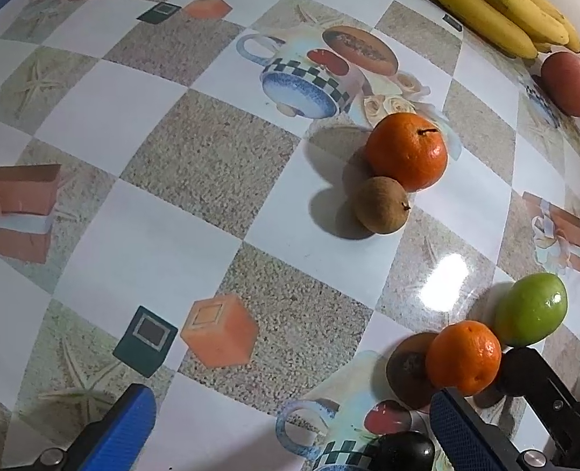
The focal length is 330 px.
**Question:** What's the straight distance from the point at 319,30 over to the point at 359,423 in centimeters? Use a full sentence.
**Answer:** The Euclidean distance from the point at 319,30 to the point at 359,423 measures 23.1 cm.

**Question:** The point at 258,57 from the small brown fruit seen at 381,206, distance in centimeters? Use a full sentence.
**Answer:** The segment joining the point at 258,57 and the small brown fruit seen at 381,206 has a length of 11.4 cm.

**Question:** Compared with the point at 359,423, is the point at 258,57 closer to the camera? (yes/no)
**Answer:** No

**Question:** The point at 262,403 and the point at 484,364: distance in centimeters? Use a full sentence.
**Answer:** The 3D distance between the point at 262,403 and the point at 484,364 comes to 9.8 cm.

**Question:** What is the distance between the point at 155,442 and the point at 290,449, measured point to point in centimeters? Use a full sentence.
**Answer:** From the point at 155,442 to the point at 290,449 it is 5.9 cm.

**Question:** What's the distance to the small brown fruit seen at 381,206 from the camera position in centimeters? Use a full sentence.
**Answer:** From where the picture was taken, the small brown fruit seen at 381,206 is about 13.7 cm away.

